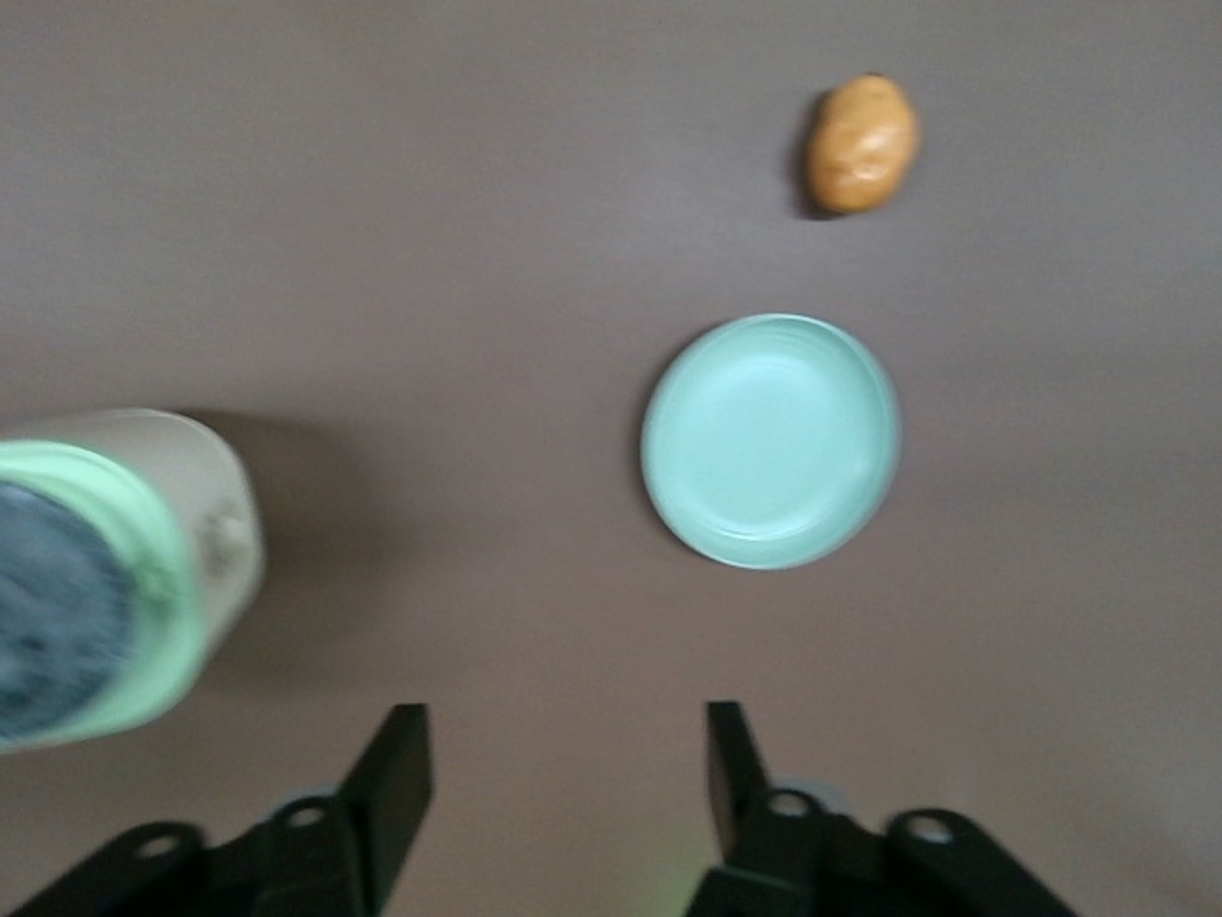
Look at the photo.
Disregarding distance from the camera, which is smaller: the pale green plate near <770, 440> or the orange-brown potato near <867, 132>?
A. the pale green plate
B. the orange-brown potato
B.
If someone slid the orange-brown potato near <867, 132> over to the pale green plate near <770, 440>, would it travel up or down in the frame?
A. down
B. up
A.
